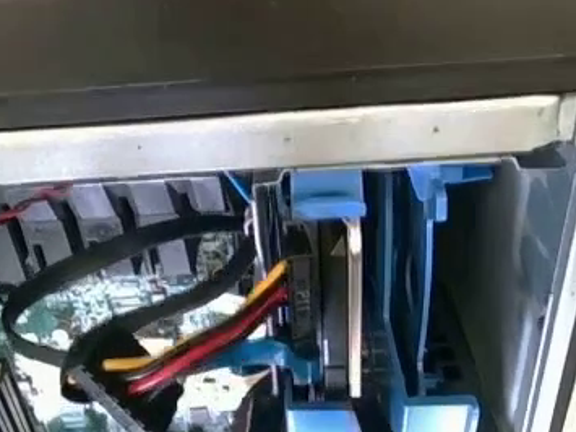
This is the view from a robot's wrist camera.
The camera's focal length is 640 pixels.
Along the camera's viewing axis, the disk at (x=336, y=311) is 169 millimeters out.
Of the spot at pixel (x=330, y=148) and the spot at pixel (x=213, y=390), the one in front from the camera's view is the spot at pixel (x=330, y=148).
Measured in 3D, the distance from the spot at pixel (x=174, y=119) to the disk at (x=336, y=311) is 73 millimeters.
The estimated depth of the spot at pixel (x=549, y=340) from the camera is 157 millimeters.
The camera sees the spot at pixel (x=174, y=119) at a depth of 122 millimeters.
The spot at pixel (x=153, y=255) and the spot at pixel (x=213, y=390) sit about 163 millimeters from each other.
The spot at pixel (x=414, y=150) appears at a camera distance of 125 millimeters.
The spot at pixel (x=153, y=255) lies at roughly 232 millimeters from the camera.
